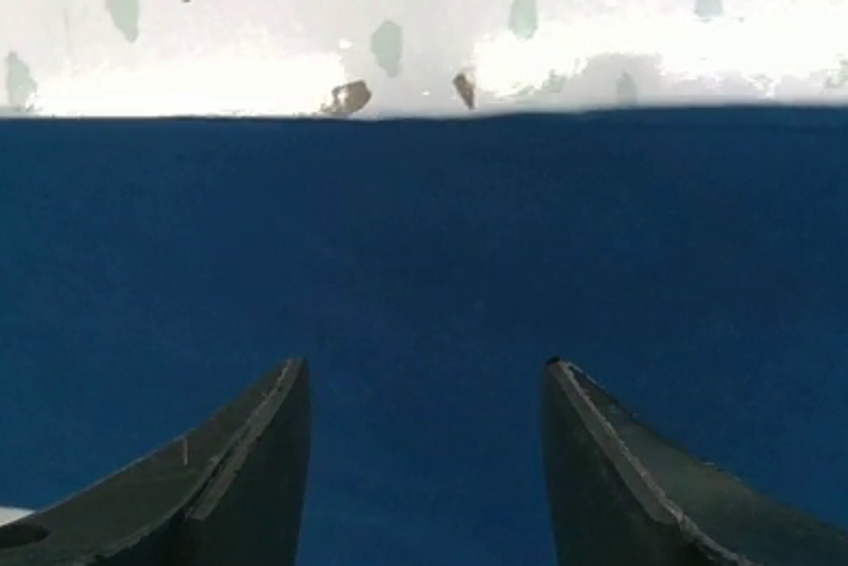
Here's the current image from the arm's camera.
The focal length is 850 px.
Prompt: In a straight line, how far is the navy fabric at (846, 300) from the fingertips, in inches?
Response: 4.8 in

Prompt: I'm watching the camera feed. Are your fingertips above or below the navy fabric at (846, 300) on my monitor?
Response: below

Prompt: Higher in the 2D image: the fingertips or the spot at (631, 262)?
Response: the spot at (631, 262)

